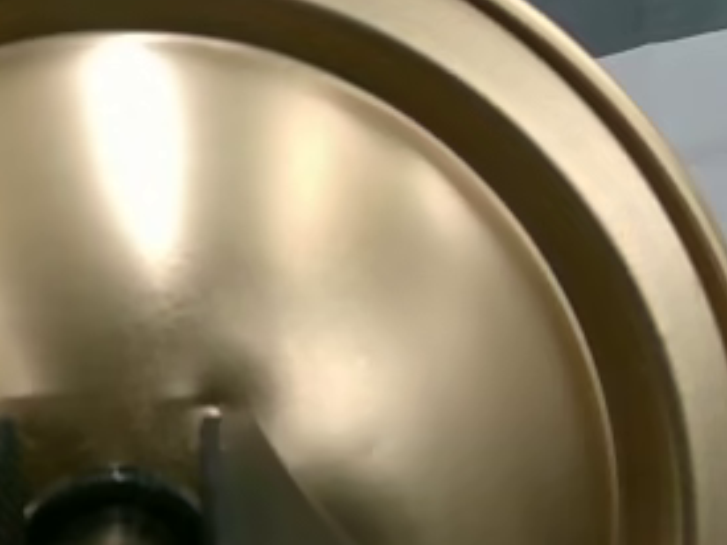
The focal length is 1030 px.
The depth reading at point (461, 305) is 15.5 cm.
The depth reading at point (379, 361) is 15.2 cm.
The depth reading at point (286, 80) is 15.0 cm.
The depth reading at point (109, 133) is 14.5 cm.
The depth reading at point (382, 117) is 15.2 cm.
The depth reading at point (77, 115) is 14.5 cm.
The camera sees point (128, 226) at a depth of 14.5 cm.
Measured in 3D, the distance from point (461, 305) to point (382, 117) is 3.0 cm.
